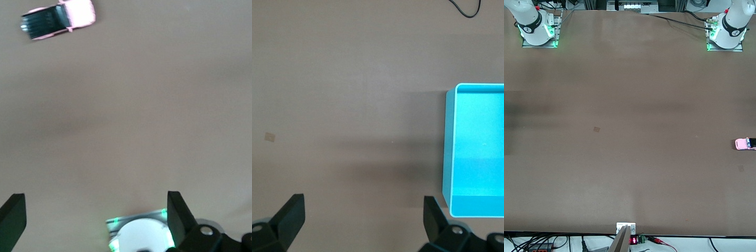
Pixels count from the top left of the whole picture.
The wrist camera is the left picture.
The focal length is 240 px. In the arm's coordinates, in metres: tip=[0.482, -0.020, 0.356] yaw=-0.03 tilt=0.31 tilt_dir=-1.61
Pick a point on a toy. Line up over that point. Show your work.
Toy: at (58, 17)
Where the gripper would land: (107, 68)
Gap right in the image ≈ -0.085 m
Gap up in the image ≈ 0.103 m
Image right, in the arm's axes = (cos(yaw), sin(yaw)) = (cos(-0.03), sin(-0.03)) = (1.000, -0.030)
Image up, in the arm's axes = (-sin(yaw), cos(yaw)) = (0.030, 1.000)
Move = gap right × image right + gap up × image up = -0.085 × (1.000, -0.030) + 0.103 × (0.030, 1.000) = (-0.082, 0.106) m
Target = tip + move = (0.482, -0.020) + (-0.082, 0.106) = (0.400, 0.086) m
Length of the move = √((-0.082)² + 0.106²) = 0.134 m
Lined up before the move (within 0.02 m)? 0.134 ≥ 0.02, so no
